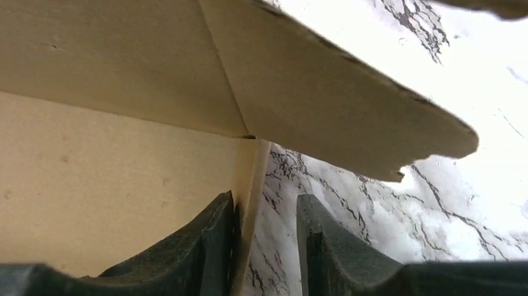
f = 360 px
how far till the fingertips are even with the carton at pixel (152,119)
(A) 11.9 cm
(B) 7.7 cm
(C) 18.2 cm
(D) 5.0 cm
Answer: (D)
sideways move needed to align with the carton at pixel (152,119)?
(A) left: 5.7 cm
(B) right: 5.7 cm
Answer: (A)
